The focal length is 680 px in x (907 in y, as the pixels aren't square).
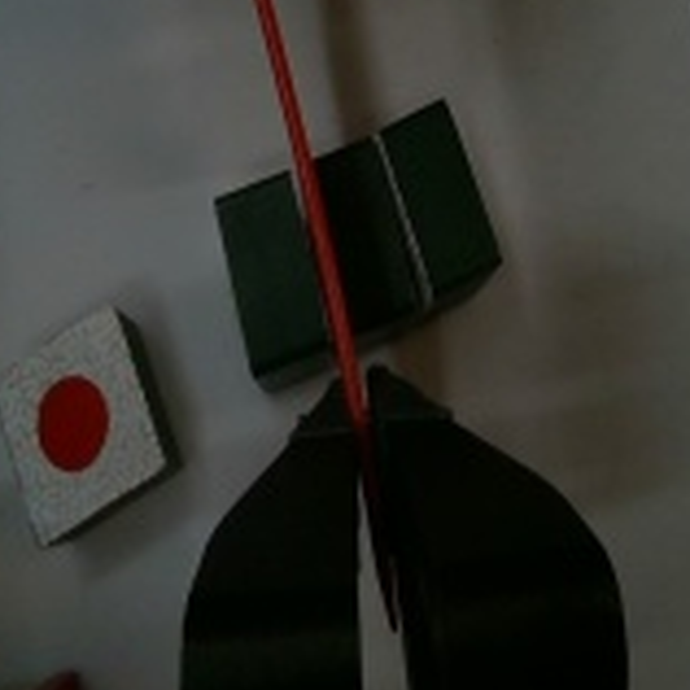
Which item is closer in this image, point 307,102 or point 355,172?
point 355,172

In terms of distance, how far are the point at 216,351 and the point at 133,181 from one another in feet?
0.142

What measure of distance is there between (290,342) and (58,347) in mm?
55

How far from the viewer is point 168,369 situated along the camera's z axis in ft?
0.584

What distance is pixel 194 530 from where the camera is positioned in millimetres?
173

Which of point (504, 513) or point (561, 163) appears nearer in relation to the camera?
point (504, 513)

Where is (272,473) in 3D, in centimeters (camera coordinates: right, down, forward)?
(-1.0, 1.4, 10.0)

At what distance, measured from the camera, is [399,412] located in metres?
0.114

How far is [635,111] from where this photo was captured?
7.38 inches

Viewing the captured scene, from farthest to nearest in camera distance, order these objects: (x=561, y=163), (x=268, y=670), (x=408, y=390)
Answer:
1. (x=561, y=163)
2. (x=408, y=390)
3. (x=268, y=670)

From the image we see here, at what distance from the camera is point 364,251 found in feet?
0.508

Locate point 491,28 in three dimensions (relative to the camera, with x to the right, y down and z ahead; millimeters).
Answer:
(42, -69, 191)

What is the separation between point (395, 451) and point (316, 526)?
2.2 centimetres

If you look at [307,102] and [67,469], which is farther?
[307,102]

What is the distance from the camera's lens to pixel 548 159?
186mm

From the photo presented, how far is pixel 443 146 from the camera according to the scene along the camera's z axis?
0.158m

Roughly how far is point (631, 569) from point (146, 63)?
167mm

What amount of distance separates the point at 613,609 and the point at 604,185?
13.1 centimetres

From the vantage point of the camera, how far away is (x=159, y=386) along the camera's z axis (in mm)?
177

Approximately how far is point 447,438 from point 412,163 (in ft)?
0.222

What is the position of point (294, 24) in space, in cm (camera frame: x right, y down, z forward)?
(-1.4, -7.0, 19.1)

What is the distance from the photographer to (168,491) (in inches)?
6.85

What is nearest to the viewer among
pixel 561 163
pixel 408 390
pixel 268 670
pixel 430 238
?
pixel 268 670
